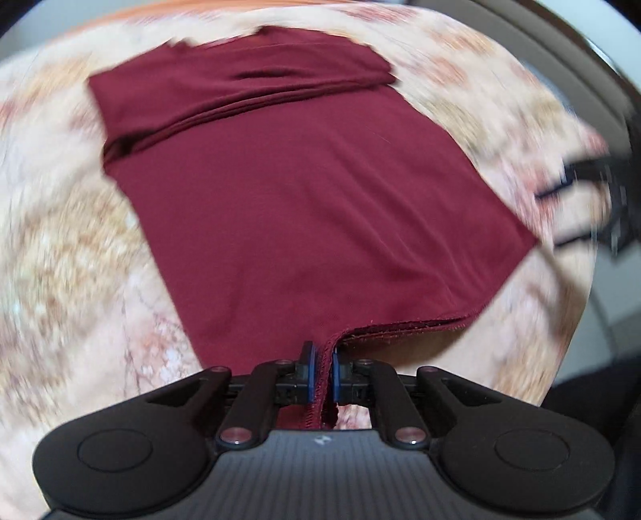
[request] State how much farther from the camera pixel column 535, row 126 is than pixel column 282, row 119. Use cm. No need to be exact. Answer in a sentence.
[reply] I'd say 26 cm.
[request] Estimate depth: pixel column 365, row 295. Use cm. No need to be exact. Tell me briefly.
[reply] Around 24 cm.
[request] In three-dimensional space, how far apart are pixel column 365, row 295 and pixel column 282, row 119 in cm? No need to be exact. Tell me briefly.
[reply] 23 cm or so.
[request] Range to the maroon shirt located at column 305, row 192 in cm? No need to be exact. Tell me briefly.
[reply] About 27 cm from the camera.
